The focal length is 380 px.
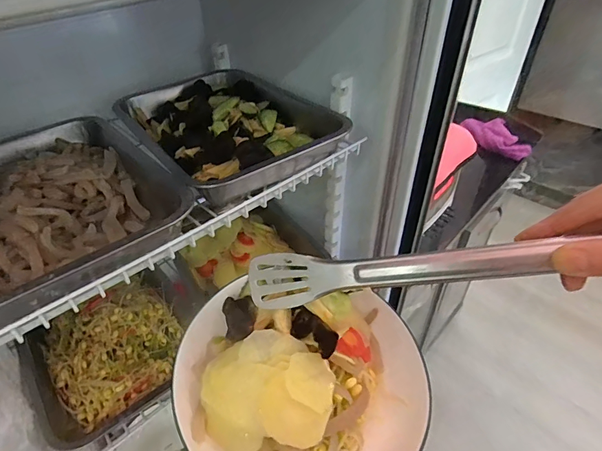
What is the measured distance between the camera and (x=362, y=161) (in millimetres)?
537

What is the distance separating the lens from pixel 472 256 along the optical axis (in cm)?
25.8

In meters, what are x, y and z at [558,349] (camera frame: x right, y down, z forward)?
(1.054, 0.513, 1.690)

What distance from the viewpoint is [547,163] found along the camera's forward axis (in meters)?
2.548

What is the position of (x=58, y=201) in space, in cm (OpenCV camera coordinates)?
(-26.1, -2.5, 38.9)

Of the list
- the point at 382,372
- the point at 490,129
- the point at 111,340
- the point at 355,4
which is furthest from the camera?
the point at 490,129

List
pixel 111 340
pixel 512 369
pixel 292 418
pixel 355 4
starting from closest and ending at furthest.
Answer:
1. pixel 292 418
2. pixel 355 4
3. pixel 111 340
4. pixel 512 369

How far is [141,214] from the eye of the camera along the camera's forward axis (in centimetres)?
39.2

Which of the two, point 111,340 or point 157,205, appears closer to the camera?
point 157,205

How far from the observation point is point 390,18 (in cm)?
41.3

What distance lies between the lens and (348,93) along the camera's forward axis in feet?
1.612

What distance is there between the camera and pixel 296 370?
0.287m

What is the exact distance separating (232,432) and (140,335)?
289mm

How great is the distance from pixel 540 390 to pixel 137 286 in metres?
1.608

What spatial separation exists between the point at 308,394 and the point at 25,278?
24.6 cm

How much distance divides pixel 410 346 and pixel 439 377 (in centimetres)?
134.4

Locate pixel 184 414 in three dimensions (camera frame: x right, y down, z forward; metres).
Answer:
(-0.092, 0.148, 0.293)

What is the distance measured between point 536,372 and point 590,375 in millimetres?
210

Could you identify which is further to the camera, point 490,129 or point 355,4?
point 490,129

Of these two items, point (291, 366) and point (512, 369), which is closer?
point (291, 366)

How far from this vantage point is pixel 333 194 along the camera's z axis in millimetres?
583

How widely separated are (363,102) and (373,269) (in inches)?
11.16

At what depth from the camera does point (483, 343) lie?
164.6cm
